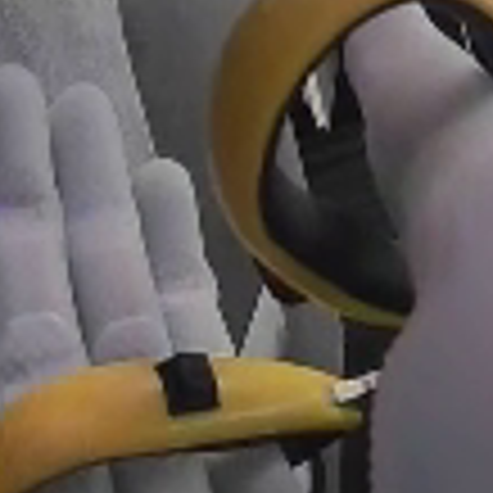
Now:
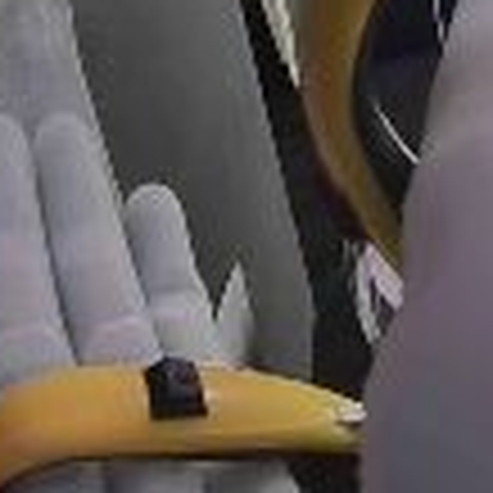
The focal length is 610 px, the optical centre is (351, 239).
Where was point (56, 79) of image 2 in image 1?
[105, 57]
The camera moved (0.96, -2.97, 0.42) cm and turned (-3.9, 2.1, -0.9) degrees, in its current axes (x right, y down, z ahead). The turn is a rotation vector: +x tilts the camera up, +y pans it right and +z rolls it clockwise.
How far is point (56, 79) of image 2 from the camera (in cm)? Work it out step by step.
In image 1: (105, 57)
Lens distortion: too large to triangulate
Depth by eye ≈ 25.0 cm
